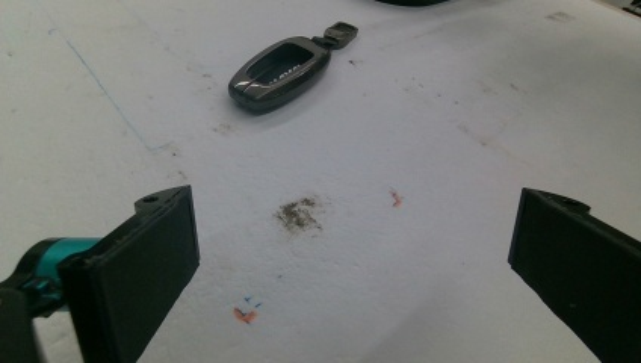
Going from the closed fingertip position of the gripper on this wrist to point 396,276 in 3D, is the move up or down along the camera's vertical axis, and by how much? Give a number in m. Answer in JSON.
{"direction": "down", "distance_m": 0.036}

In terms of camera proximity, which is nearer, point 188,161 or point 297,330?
point 297,330

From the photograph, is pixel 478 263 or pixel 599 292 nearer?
pixel 599 292

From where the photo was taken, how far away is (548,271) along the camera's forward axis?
0.08 meters

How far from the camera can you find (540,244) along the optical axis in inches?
3.40

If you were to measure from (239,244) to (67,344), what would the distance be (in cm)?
6.8

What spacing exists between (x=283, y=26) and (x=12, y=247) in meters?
0.24

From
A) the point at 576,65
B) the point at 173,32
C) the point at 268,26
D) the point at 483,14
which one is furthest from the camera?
the point at 483,14

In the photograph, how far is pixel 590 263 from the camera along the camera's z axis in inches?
2.82

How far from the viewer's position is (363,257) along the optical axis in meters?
0.16

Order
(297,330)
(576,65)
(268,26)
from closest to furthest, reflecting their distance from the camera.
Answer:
(297,330) → (268,26) → (576,65)

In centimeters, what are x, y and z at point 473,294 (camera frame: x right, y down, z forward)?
(7.2, 5.3, 15.3)

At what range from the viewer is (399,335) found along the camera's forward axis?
0.446 ft

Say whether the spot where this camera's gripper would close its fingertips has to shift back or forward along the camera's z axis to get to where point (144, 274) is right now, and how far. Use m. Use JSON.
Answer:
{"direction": "back", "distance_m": 0.047}

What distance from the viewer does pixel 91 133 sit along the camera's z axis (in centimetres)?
17.8

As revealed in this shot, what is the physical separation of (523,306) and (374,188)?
0.300 feet

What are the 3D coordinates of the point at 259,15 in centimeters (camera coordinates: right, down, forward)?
(-5.6, -15.0, 29.5)

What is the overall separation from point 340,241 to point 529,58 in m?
0.31

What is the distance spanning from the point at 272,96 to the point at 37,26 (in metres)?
0.18

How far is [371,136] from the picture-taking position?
213 millimetres

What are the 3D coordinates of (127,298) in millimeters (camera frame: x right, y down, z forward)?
(-36, 22, 60)

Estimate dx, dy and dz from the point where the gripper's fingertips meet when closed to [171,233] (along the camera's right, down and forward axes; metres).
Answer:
(-0.045, 0.005, -0.036)

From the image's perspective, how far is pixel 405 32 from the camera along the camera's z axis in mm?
322

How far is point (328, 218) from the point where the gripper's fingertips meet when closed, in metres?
0.06

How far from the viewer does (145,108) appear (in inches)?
7.79

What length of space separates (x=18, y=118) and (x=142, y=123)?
6.2cm
